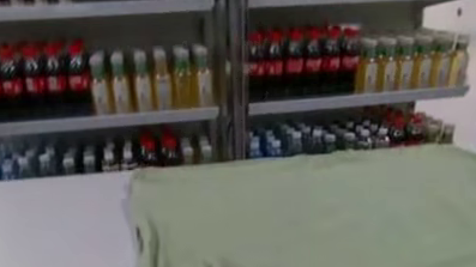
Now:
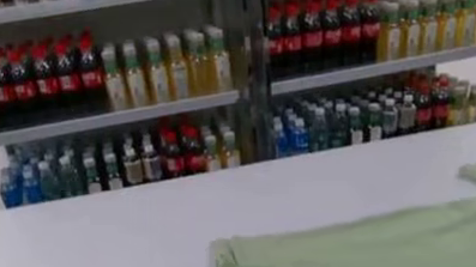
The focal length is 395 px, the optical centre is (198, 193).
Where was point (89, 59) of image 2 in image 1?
[77, 63]
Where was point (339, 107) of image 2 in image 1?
[316, 133]
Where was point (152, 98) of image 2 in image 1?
[135, 107]
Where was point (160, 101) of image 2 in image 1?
[142, 110]
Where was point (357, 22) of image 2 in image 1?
[337, 53]
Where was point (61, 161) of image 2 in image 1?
[41, 158]
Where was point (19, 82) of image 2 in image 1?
[8, 78]
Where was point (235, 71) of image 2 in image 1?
[217, 88]
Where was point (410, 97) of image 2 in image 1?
[385, 130]
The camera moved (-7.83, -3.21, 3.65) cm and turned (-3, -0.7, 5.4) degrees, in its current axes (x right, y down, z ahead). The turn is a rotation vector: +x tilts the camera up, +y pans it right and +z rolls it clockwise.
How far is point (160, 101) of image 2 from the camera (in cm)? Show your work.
Same point in image 1: (142, 110)
Lens distortion: small
Without the rotation = (142, 110) rotated by (3, 0.7, -5.4) degrees = (138, 94)
Shift in x = 138 - 160 = -22 px
Pixels from centre = 138 - 198 = -60 px
Depth = (focal length * move right - pixels from centre * move ahead) / shift = (395 * (-7.83) - (-60) * 3.65) / (-22) = (-3092.85 - (-219)) / (-22) = -2873.85 / (-22) = 130.6 cm
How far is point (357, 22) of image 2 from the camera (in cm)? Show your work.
Same point in image 1: (337, 53)
Lens distortion: small
Without the rotation = (337, 53) rotated by (3, 0.7, -5.4) degrees = (330, 15)
Shift in x = 330 - 357 = -27 px
Pixels from centre = 330 - 198 = 132 px
Depth = (focal length * move right - pixels from centre * move ahead) / shift = (395 * (-7.83) - 132 * 3.65) / (-27) = (-3092.85 - 481.8) / (-27) = -3574.65 / (-27) = 132.4 cm
